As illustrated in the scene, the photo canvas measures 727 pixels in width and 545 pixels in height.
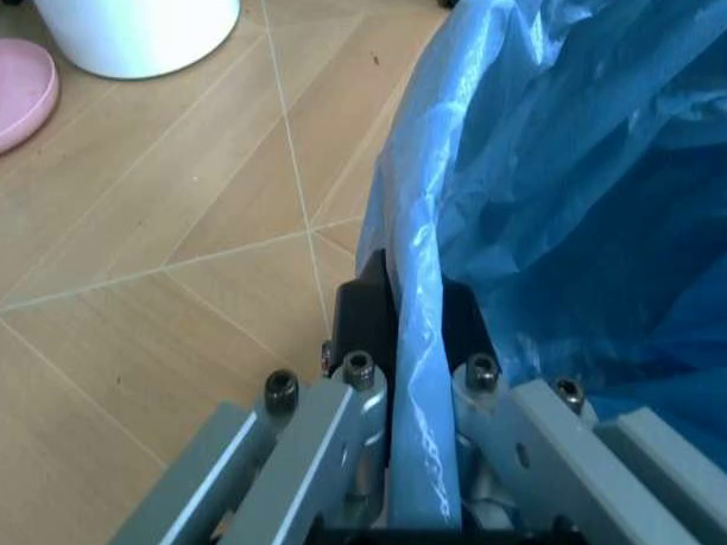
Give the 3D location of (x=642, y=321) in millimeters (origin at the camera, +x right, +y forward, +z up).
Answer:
(158, 214, -21)

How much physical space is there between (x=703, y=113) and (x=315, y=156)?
20.80 inches

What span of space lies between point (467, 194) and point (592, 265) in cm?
8.7

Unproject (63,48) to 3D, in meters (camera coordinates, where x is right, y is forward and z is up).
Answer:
(-0.529, 0.674, 0.297)

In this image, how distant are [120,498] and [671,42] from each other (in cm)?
51.3

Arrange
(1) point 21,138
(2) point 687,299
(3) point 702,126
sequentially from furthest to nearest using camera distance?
(1) point 21,138
(2) point 687,299
(3) point 702,126

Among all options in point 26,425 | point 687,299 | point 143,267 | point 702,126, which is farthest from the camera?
point 143,267

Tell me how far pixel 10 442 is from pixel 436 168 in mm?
545

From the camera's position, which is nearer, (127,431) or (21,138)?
(127,431)

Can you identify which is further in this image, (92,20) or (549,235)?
(92,20)

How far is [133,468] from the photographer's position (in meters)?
0.413

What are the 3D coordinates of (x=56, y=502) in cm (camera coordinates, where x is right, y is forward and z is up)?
(-31.9, 39.6, -17.9)

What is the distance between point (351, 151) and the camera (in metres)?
0.634

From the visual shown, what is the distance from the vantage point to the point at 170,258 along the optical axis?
528 mm

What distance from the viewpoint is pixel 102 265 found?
518mm

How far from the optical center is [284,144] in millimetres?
634

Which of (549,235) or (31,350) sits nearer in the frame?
(549,235)

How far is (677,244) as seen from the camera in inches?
7.39

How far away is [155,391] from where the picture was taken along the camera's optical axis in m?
0.450

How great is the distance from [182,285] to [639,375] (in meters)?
0.497

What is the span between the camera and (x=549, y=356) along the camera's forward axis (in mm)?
240

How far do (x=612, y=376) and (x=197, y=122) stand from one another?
64.3 cm

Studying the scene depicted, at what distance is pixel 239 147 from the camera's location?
0.626 m
